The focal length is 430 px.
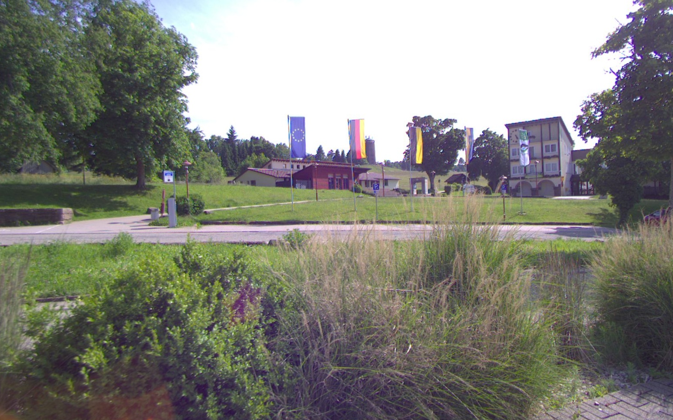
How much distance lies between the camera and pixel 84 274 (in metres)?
7.02

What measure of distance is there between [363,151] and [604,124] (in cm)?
2084

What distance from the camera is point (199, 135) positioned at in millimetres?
77112

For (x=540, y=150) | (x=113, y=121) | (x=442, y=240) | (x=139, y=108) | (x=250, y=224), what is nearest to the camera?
(x=442, y=240)

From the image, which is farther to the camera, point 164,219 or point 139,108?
point 139,108

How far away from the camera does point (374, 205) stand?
115 feet

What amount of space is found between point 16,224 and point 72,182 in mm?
12664

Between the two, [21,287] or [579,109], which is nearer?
[21,287]

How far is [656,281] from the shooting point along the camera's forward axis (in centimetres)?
395

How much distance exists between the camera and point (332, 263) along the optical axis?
315 cm

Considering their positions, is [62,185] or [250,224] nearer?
[250,224]

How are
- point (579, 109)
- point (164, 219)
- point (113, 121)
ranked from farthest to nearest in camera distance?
point (113, 121), point (164, 219), point (579, 109)

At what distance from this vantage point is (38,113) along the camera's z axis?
22.8 metres

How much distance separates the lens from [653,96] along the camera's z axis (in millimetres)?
13193

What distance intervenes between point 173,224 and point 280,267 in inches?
652

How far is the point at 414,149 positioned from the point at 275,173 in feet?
143

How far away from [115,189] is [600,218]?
38.9m

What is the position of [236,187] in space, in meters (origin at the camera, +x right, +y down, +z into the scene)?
(-10.55, -2.23, 44.85)

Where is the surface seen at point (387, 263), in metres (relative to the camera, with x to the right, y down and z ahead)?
(0.35, 0.35, 2.92)

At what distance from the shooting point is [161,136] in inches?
1323

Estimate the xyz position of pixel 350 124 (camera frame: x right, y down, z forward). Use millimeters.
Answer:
(1111, -6522, 33757)

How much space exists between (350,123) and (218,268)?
2718 cm

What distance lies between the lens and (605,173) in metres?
31.7
